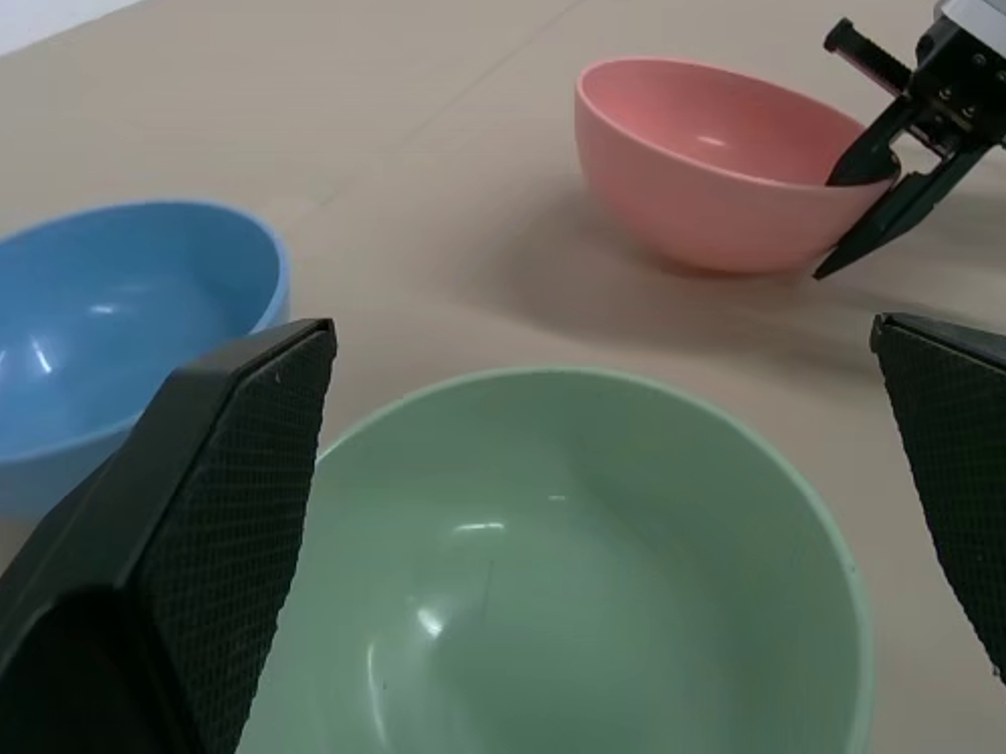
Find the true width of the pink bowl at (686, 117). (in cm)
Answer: I'd put it at 11.5 cm.
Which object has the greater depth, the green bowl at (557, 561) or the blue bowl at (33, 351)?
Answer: The blue bowl is the farther one.
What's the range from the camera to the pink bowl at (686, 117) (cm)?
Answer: About 38.3 cm.
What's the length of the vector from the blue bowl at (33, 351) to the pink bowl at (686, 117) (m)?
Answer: Roughly 0.296 m in a straight line.
